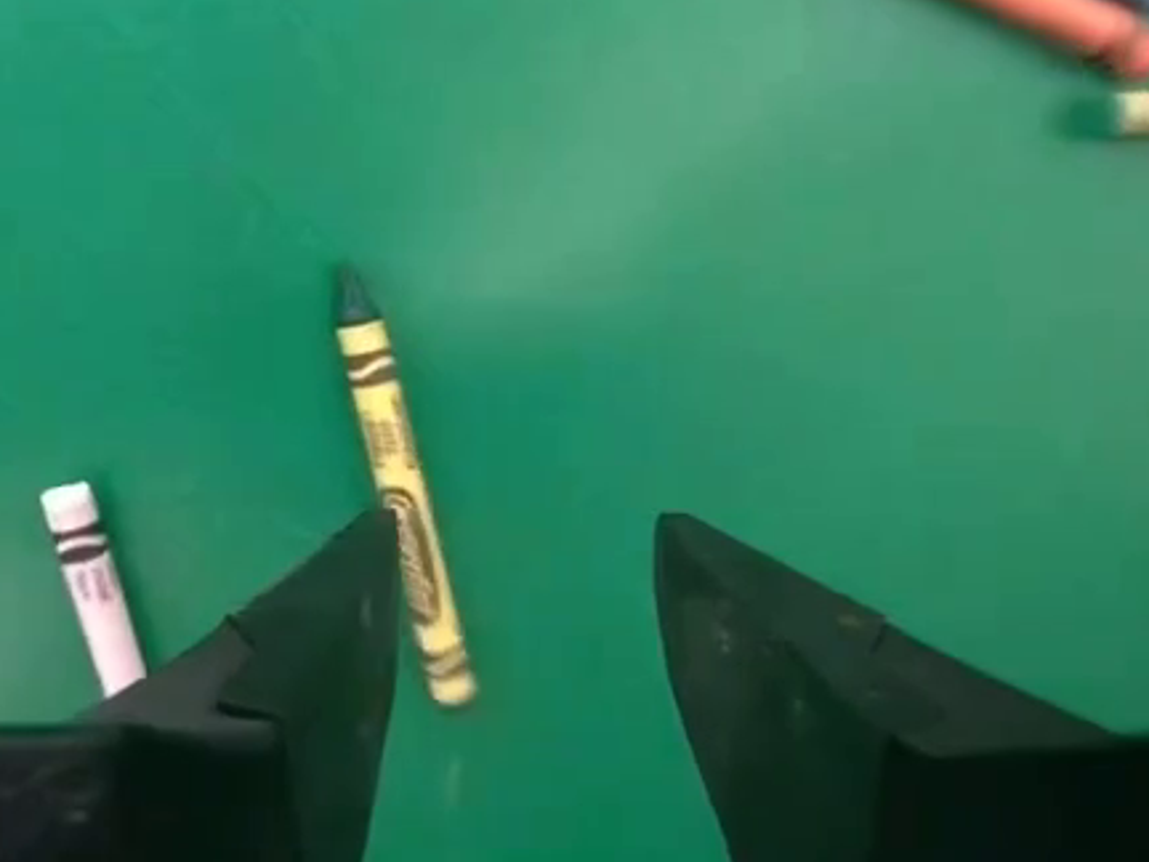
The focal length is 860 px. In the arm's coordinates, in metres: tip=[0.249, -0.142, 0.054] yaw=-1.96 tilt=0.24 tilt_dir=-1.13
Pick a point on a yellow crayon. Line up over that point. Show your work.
Yellow crayon: at (400, 488)
Where the gripper would land: (457, 445)
Error right in the image ~ -0.012 m
Error up in the image ~ -0.006 m
Image right, in the arm's axes = (cos(yaw), sin(yaw)) = (cos(-1.96), sin(-1.96)) = (-0.379, -0.925)
Image up, in the arm's axes = (-sin(yaw), cos(yaw)) = (0.925, -0.379)
Move = error right * image right + error up * image up = -0.012 * (-0.379, -0.925) + (-0.006) * (0.925, -0.379) = (-0.001, 0.013) m
New position = tip + move = (0.249, -0.142) + (-0.001, 0.013) = (0.248, -0.129) m
Distance to move = sqrt((-0.001)**2 + 0.013**2) = 0.013 m
Lined up already (within 0.02 m)? 0.013 < 0.02, so yes
